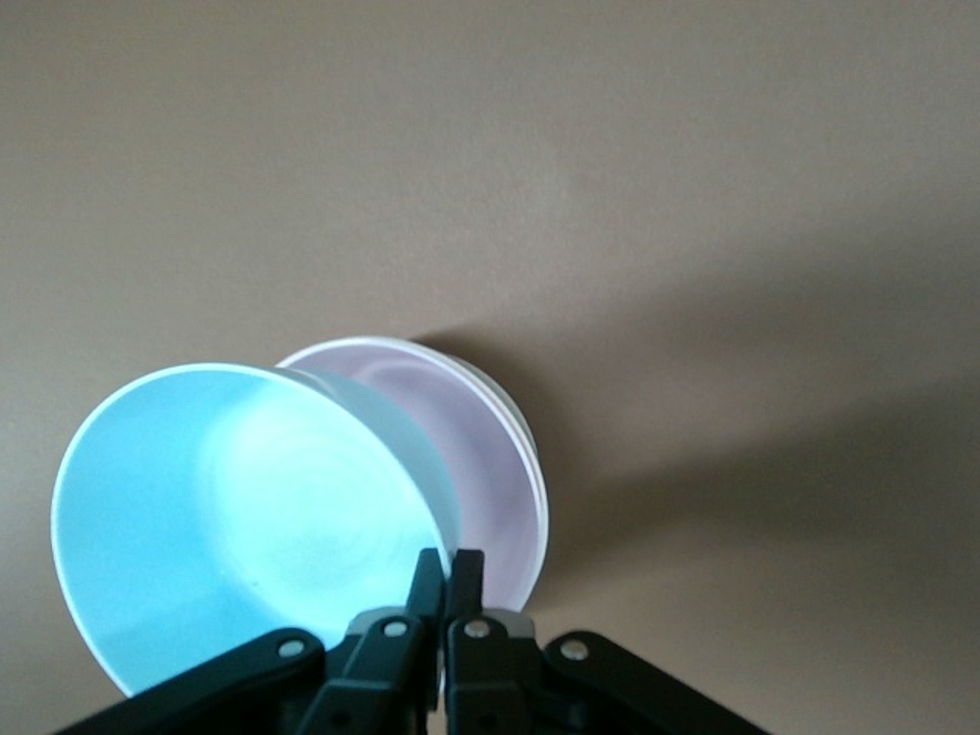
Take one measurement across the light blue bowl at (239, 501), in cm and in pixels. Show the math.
Actual span ~ 10.9 cm
Edges: (53, 555), (440, 460)
Span in the image = sqrt((440 - 53)**2 + (555 - 460)**2) = 398 px
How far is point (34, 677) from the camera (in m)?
0.336
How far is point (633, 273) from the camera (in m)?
0.220
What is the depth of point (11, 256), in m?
0.299
